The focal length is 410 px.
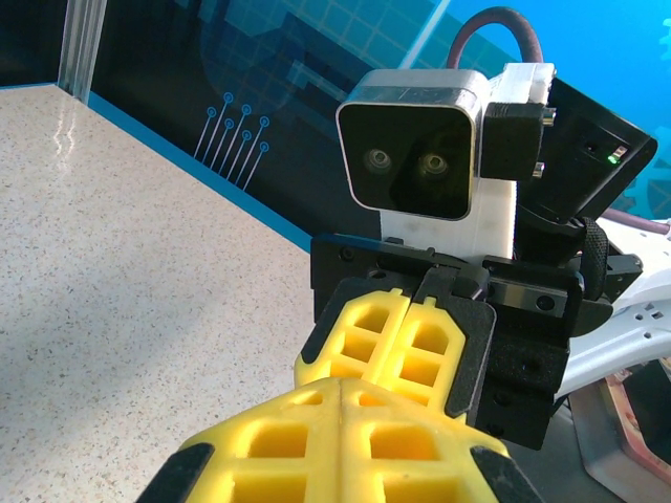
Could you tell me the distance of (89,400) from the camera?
360 mm

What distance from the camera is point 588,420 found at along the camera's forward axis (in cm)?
68.6

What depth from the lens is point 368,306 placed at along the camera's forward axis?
0.13 meters

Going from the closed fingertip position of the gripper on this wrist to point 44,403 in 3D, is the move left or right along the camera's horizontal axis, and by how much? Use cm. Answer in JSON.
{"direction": "left", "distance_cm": 24.7}

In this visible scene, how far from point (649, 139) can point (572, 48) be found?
448mm

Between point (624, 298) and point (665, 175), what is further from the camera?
point (665, 175)

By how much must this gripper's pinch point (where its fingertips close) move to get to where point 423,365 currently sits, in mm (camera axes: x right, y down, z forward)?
(24, -2, 23)

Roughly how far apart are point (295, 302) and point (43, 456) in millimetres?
335

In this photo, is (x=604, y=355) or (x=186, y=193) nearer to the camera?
(x=604, y=355)

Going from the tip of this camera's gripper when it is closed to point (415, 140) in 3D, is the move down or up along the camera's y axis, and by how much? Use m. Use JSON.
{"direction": "up", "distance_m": 0.067}

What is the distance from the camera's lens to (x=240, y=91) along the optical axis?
679 mm

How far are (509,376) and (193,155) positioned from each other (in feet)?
2.38

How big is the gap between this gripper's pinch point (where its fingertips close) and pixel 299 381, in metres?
0.03

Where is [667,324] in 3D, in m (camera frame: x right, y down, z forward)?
(0.306, 0.068, 0.372)

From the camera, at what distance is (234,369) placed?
0.46 meters

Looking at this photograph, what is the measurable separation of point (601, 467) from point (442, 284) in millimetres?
686

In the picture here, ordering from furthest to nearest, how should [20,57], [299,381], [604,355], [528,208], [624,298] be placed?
[20,57] > [604,355] > [624,298] > [528,208] > [299,381]

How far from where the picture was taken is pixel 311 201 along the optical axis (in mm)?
733

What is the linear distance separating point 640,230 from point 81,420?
1.551 feet

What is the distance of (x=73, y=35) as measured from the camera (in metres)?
0.68

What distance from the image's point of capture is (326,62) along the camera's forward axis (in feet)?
2.04

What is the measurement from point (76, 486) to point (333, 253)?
307mm

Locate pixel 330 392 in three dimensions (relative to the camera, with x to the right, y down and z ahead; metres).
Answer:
(-0.001, 0.028, 0.081)

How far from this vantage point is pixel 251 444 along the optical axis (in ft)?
0.22

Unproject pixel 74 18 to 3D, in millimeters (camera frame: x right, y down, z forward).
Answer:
(-430, -384, 667)

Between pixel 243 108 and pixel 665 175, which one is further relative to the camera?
pixel 243 108

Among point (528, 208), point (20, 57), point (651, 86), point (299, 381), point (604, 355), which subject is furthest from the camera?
point (20, 57)
